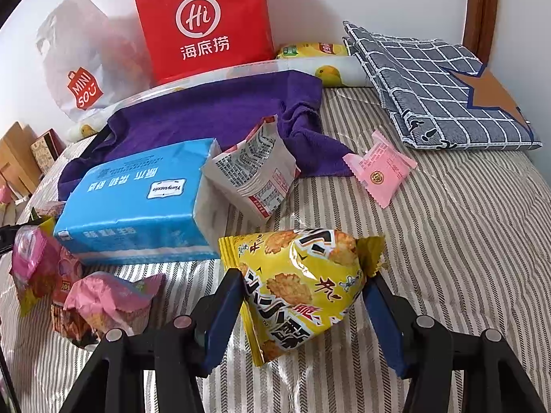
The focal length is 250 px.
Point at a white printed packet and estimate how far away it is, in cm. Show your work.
Position in the image: (255, 173)
Edges: (238, 143), (282, 201)
Size in pixels = √((282 − 238)² + (201 − 143)²) = 73 px
Actual size ≈ 5.4 cm
Distance from the camera = focal length × actual size ÷ size in pixels = 250 × 5.4 ÷ 73 = 18.5 cm
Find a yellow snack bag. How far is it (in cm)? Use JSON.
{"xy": [303, 289], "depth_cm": 9.0}
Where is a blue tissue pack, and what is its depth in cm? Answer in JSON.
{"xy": [143, 201], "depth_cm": 13.8}
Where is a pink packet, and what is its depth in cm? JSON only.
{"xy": [380, 169], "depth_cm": 19.9}
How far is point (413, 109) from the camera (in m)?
0.240
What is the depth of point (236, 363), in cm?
12.5
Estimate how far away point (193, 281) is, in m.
0.162
